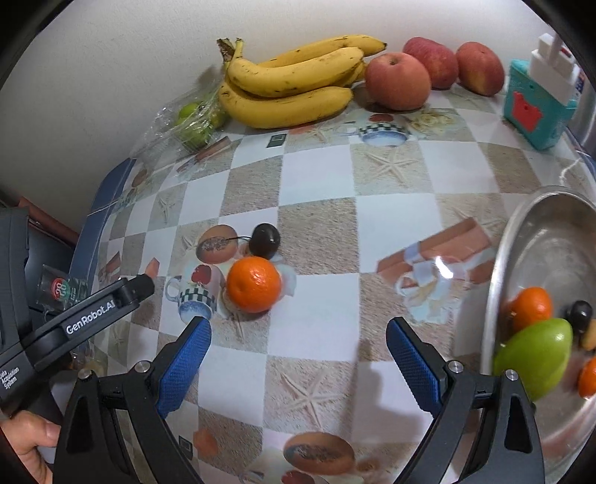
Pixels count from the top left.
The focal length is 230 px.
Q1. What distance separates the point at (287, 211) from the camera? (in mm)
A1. 193 millimeters

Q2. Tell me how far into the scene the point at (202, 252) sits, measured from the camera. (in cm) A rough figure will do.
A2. 21 centimeters

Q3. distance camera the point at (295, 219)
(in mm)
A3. 187 millimeters

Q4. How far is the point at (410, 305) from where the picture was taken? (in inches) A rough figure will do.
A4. 5 inches

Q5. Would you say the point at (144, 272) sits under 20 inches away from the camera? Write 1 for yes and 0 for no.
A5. 1

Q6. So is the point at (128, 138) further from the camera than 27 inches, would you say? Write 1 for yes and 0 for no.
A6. 0

